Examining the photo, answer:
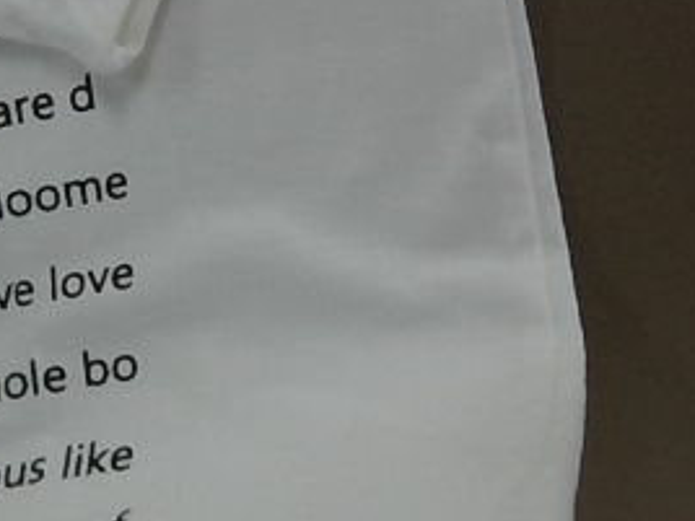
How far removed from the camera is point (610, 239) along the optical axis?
27.5 cm

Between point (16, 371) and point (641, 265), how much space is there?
6.04 inches

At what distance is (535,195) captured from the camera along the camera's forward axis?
27.6 cm

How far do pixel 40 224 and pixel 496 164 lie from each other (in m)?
0.112

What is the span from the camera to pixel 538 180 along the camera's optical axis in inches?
10.85

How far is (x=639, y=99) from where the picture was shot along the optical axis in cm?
27.1

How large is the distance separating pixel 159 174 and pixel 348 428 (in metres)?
0.076

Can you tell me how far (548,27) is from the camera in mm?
273

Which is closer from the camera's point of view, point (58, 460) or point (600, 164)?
point (600, 164)

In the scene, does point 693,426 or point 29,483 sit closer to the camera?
point 693,426

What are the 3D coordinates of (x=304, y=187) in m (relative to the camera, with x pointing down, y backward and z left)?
(-0.017, -0.284, 0.010)

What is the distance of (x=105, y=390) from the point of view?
0.294 metres

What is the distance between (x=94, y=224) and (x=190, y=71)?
44 millimetres

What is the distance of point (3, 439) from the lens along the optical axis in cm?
30.0

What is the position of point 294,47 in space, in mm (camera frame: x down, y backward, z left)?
(-50, -281, 13)

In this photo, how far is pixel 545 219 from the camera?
27.6 cm

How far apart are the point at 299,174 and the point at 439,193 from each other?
3.3 centimetres

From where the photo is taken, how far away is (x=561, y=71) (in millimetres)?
274

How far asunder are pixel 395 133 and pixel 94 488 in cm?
11.3

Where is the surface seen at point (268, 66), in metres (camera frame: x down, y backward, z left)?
(-0.046, -0.282, 0.019)
